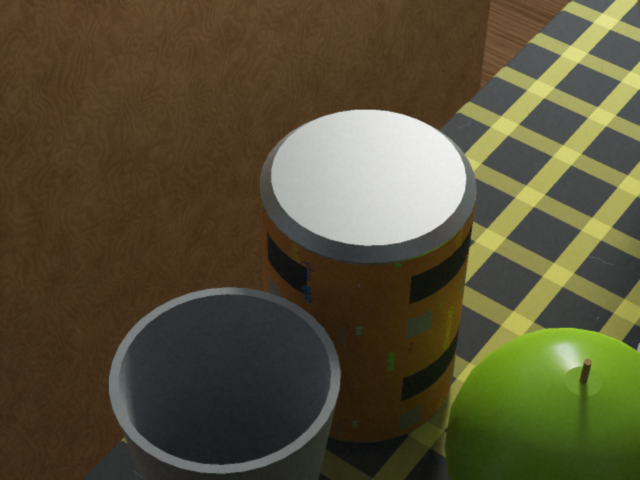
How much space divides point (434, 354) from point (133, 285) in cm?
36.3

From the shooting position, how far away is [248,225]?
34.63 inches

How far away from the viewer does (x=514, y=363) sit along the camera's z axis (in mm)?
428

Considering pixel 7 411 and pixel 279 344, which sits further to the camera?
pixel 7 411

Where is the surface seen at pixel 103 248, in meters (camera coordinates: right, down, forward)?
(-0.126, 0.005, 0.745)

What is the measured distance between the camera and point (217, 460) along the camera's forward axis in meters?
0.479

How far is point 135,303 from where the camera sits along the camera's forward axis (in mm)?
803

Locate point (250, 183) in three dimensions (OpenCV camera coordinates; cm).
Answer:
(-4.6, -3.8, 85.5)

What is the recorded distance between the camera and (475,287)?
547 millimetres

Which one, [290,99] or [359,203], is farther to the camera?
[290,99]

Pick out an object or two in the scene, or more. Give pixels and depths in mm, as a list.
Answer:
- can (373,258): 413 mm

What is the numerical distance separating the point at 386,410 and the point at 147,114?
305 millimetres

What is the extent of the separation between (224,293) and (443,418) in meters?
0.120

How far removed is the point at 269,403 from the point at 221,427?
0.023m

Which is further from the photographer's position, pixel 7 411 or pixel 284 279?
pixel 7 411

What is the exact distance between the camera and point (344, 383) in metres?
0.462

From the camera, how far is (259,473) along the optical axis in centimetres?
38.5

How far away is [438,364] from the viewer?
47.2cm
